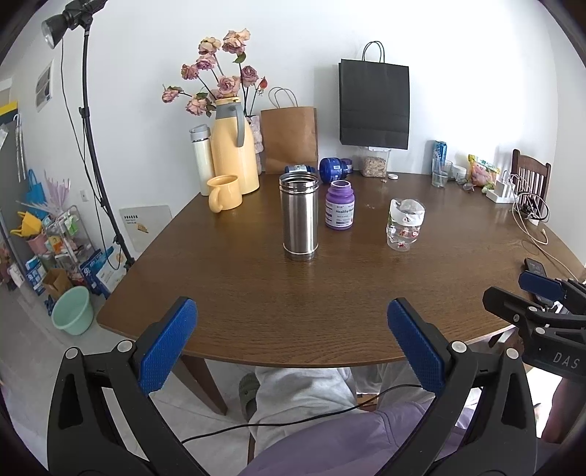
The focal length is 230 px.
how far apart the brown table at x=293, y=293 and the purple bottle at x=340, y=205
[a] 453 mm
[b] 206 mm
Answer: b
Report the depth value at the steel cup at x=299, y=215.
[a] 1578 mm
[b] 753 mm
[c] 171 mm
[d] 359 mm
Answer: d
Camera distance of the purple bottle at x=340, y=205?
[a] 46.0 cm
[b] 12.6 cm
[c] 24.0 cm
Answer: a
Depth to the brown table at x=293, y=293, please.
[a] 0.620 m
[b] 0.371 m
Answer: b
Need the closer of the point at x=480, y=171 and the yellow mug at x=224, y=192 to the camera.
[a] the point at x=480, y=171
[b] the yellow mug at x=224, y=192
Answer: b
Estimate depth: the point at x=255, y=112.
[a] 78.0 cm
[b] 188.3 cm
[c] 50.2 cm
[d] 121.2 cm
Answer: a
